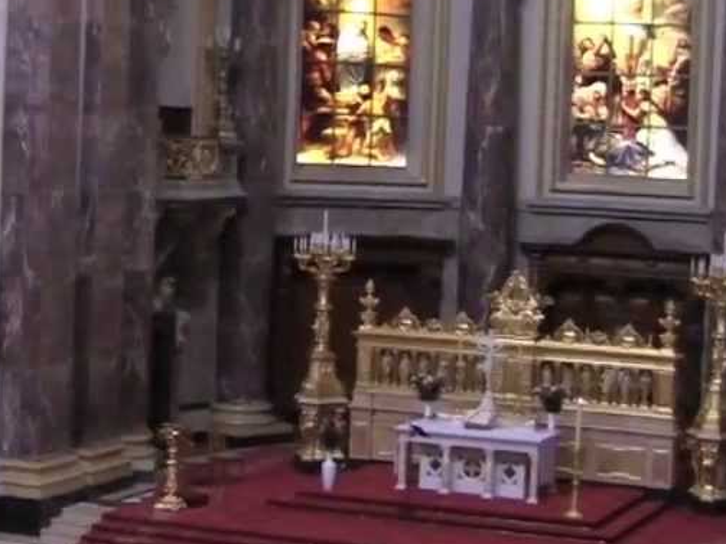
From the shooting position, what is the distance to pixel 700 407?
2841cm

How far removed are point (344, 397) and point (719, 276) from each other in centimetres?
544

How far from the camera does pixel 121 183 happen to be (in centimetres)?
2666

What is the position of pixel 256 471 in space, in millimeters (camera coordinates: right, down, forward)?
(-1447, 2696, 28583)

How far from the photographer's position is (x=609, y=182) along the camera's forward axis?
32155 mm

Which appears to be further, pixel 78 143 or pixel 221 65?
pixel 221 65

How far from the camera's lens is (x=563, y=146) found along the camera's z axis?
3240cm

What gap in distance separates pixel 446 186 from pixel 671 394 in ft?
21.5

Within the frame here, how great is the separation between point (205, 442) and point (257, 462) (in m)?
0.98

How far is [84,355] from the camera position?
26.2 meters

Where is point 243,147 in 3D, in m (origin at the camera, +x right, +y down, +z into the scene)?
(-1.76, -1.82, 30.90)

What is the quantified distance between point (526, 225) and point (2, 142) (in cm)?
1000

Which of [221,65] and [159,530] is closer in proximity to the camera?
[159,530]

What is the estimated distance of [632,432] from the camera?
27.2 meters

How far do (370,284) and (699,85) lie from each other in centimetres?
623

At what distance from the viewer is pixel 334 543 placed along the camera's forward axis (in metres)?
23.9

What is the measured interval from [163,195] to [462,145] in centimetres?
571

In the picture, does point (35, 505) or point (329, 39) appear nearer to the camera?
point (35, 505)

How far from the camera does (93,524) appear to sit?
25.2 m

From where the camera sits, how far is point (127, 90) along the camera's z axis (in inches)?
1053

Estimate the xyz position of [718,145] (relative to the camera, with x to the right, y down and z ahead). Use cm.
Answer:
(505, -181, 3041)
